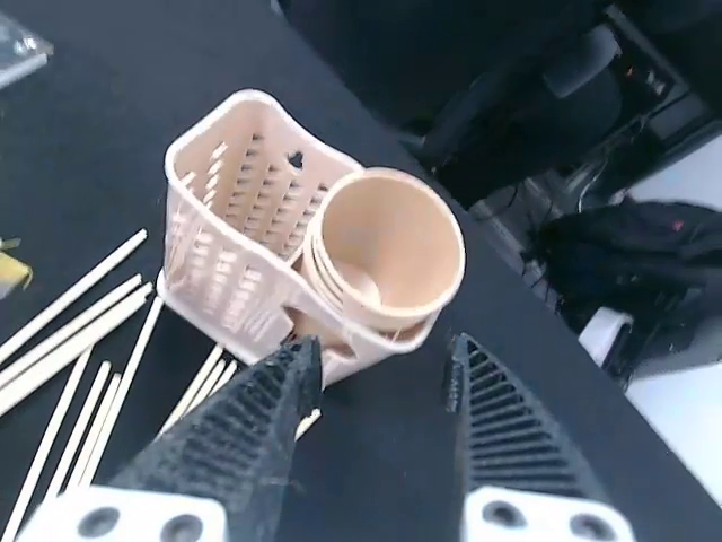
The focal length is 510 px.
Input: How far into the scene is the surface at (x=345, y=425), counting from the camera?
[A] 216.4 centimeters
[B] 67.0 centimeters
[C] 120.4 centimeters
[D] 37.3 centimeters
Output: [D]
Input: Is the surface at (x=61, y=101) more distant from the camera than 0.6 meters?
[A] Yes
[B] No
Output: [B]
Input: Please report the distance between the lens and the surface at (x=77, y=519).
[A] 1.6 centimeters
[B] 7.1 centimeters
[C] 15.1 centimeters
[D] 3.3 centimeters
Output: [B]
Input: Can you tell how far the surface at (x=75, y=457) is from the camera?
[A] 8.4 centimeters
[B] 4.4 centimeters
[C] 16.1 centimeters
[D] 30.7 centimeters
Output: [D]
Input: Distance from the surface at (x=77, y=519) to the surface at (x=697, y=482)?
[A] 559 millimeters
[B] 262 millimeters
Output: [A]
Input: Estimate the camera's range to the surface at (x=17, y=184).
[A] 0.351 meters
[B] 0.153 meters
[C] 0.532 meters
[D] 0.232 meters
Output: [A]
